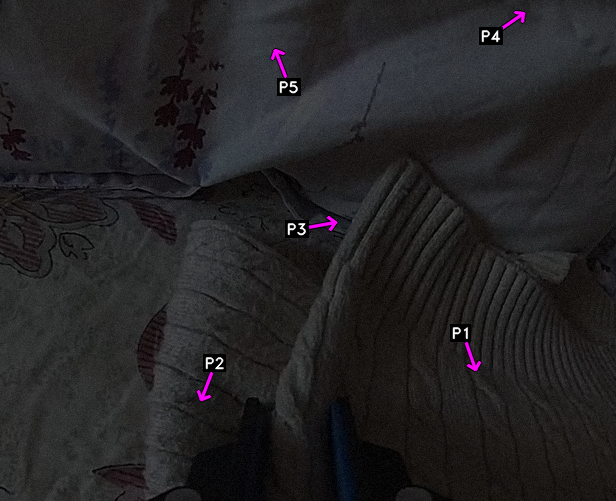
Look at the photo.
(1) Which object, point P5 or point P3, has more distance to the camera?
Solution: point P3
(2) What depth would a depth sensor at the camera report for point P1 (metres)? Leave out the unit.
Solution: 0.164
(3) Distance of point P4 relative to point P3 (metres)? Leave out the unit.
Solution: 0.119
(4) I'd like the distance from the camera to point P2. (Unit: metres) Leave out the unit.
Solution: 0.108
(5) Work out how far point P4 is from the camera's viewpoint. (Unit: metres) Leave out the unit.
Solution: 0.122
